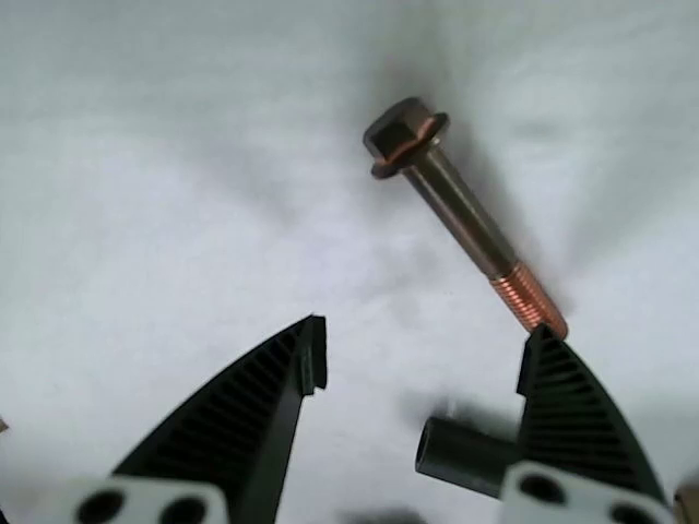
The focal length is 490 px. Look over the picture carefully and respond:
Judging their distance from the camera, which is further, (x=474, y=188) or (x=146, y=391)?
(x=146, y=391)

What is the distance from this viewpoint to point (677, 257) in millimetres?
120

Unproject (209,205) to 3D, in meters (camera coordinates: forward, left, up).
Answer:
(0.143, 0.041, 0.016)

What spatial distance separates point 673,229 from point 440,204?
0.06m

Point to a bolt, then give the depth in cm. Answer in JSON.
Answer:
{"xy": [464, 218], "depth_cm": 11.7}

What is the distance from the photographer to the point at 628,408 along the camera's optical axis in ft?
0.47

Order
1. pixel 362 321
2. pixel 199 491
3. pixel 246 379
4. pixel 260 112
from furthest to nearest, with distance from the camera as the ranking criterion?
pixel 362 321
pixel 260 112
pixel 246 379
pixel 199 491

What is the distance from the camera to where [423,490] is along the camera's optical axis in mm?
182

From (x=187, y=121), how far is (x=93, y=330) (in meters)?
0.09

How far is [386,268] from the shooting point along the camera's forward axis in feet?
0.46

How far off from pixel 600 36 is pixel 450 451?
117mm

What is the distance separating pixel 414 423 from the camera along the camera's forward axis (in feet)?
0.55

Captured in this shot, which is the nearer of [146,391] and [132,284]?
[132,284]

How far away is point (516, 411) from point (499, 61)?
4.07 inches

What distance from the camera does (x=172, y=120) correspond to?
0.433 feet

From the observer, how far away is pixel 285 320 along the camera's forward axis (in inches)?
6.19

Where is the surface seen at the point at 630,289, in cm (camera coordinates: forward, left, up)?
(12.7, -7.2, -0.7)

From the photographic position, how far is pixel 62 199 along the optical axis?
0.15m
